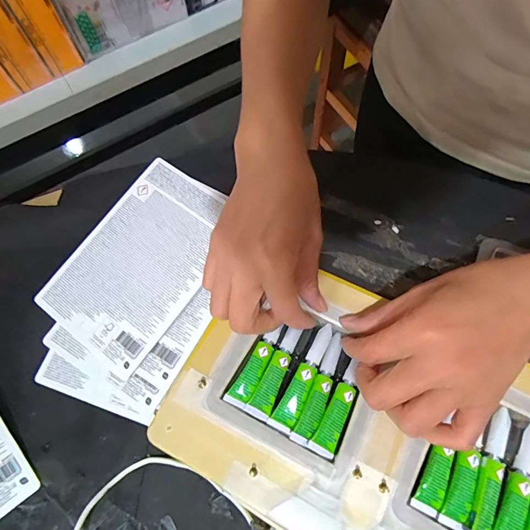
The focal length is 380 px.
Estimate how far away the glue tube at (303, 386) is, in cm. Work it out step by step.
Edges: (332, 331), (276, 429)
Real size: about 8.1 cm
Apparent size = sqrt((332 - 276)^2 + (429 - 331)^2) = 113 px
Depth = focal length * real size / apparent size = 380 * 8.1 / 113 = 27.2 cm
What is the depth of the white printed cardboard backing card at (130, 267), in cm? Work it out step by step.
Edges: (210, 187), (78, 342)
Real size: about 17.6 cm
Apparent size = sqrt((210 - 78)^2 + (342 - 187)^2) = 204 px
Depth = focal length * real size / apparent size = 380 * 17.6 / 204 = 32.8 cm
